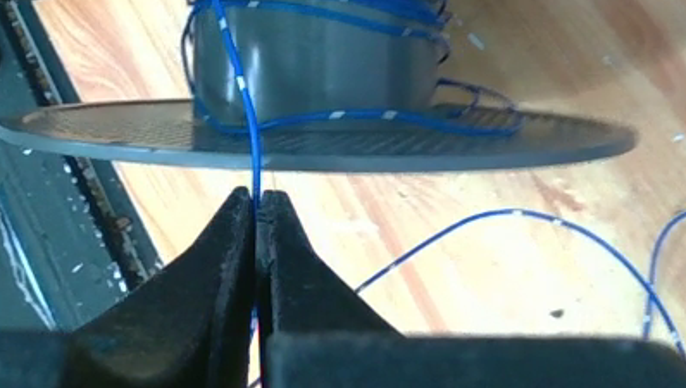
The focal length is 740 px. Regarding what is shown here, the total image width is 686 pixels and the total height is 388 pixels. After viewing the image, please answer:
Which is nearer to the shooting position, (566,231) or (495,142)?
(495,142)

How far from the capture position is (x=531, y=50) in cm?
31.3

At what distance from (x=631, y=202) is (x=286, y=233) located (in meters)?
0.225

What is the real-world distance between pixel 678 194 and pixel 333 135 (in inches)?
6.86

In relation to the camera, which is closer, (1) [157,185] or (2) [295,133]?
(2) [295,133]

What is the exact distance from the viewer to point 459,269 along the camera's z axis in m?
0.341

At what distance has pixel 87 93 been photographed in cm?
42.6

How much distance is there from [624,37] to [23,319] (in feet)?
1.262

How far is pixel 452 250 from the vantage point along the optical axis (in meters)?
0.341

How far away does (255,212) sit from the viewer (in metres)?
0.131

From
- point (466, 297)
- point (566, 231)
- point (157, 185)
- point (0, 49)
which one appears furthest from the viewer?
point (0, 49)

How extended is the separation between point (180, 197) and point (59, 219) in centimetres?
9.5

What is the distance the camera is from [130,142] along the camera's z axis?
0.166 m

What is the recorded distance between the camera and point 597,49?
0.990ft

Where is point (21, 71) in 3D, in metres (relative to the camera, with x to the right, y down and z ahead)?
(-0.202, -0.076, 0.447)

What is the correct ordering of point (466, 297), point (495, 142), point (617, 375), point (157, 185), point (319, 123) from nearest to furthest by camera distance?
point (617, 375) → point (495, 142) → point (319, 123) → point (466, 297) → point (157, 185)

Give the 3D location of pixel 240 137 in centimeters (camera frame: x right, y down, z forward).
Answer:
(-2.6, -1.4, 18.4)

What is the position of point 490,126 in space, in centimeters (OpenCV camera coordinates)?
(3.9, -1.8, 19.8)

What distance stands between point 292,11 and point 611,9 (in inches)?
6.19

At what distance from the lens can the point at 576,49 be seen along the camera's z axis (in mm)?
305

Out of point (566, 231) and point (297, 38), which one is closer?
point (297, 38)

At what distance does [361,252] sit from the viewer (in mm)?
361

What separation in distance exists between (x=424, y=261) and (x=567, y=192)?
7.2 centimetres
